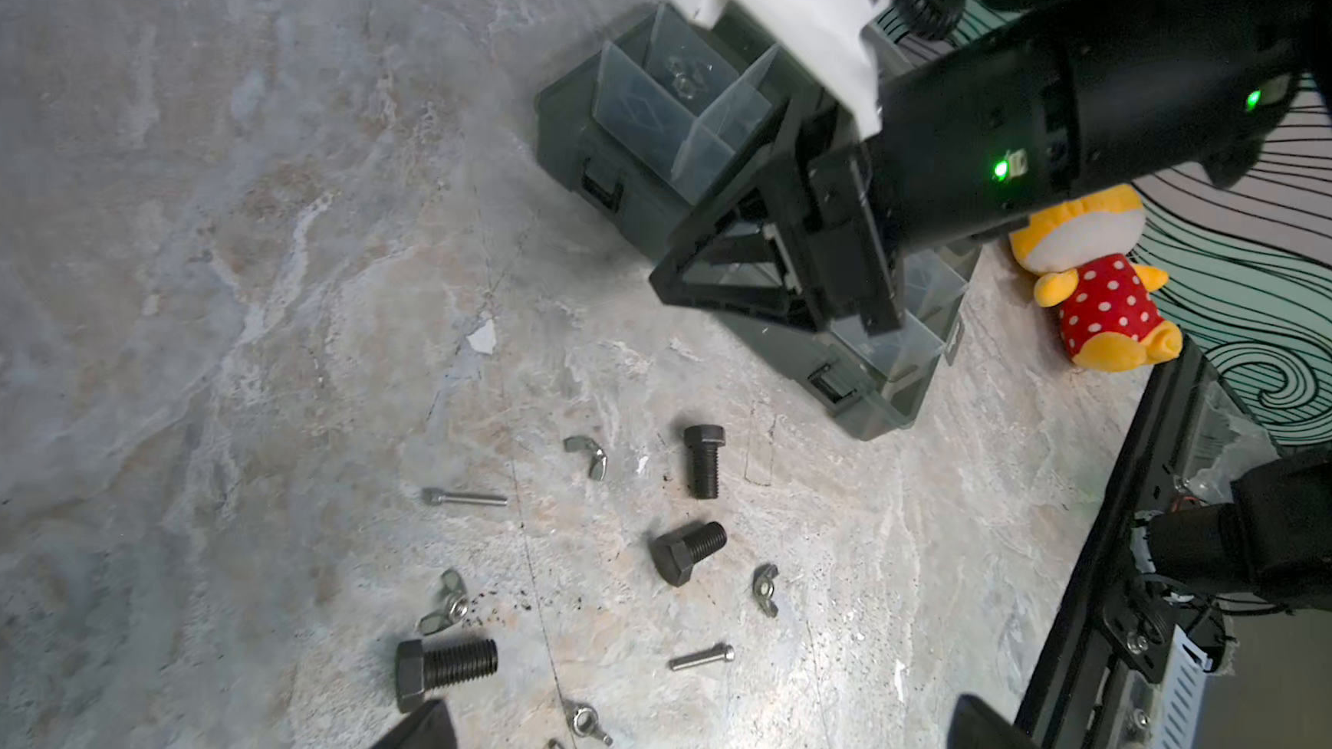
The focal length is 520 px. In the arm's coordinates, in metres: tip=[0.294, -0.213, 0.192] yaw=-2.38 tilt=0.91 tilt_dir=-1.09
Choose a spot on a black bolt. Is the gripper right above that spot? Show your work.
Black bolt: at (434, 668)
Going straight down, the gripper lands at: (576, 672)
Gap right in the picture ≈ -0.063 m
Gap up in the picture ≈ 0.002 m
Picture right, in the arm's axes = (cos(yaw), sin(yaw)) = (cos(-2.38), sin(-2.38)) = (-0.724, -0.690)
Picture up, in the arm's axes = (-sin(yaw), cos(yaw)) = (0.690, -0.724)
Move = gap right * picture right + gap up * picture up = -0.063 * (-0.724, -0.690) + 0.002 * (0.690, -0.724) = (0.047, 0.042) m
Goal = tip + move = (0.294, -0.213) + (0.047, 0.042) = (0.341, -0.171) m
Distance to move = sqrt(0.047^2 + 0.042^2) = 0.063 m
Lined up (within 0.02 m)? 0.063 >= 0.02, so no
